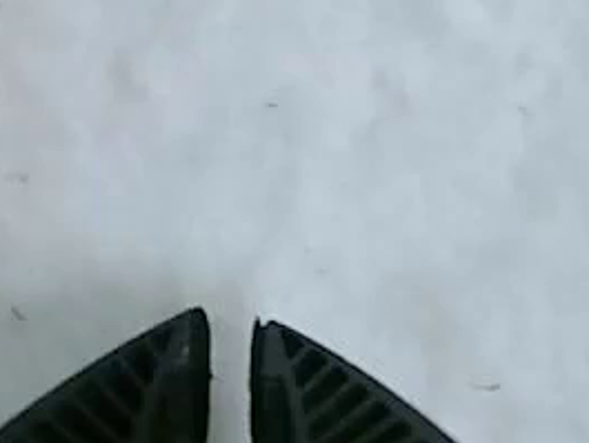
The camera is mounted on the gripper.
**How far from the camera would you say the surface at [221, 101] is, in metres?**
0.145

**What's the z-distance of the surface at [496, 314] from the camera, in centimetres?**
14.5

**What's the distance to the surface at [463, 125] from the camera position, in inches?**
5.8

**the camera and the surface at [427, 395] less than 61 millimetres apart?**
no

